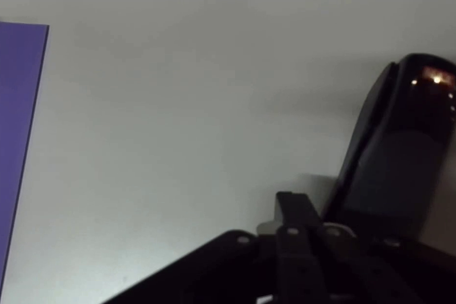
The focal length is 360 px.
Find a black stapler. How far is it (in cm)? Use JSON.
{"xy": [380, 199], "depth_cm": 17.7}
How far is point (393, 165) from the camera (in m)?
0.177
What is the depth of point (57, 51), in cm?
25.4
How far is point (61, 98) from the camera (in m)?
0.251
